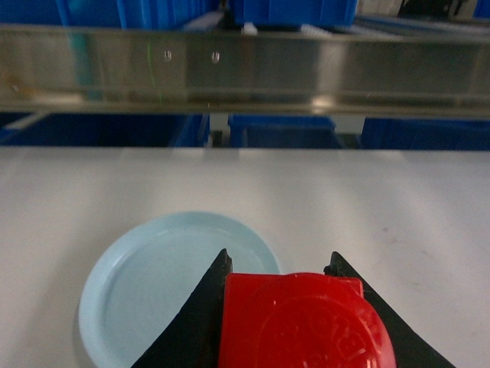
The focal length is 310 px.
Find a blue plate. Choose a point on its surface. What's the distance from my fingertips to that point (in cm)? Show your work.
Where the fingertips would meet: at (278, 260), depth ≈ 10.1 cm
Blue plate: at (146, 291), depth ≈ 29.8 cm
Forward = object depth − fingertip depth = 29.8 − 10.1 = 19.7 cm
Right of the fingertips ≈ -11.1 cm
Down from the fingertips ≈ 7.6 cm
Straight-line distance = √(forward² + right² + down²) = √(19.7² + (-11.1)² + 7.6²) = 23.9 cm
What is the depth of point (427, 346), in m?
0.065
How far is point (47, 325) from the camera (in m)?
0.273
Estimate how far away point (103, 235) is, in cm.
34.9
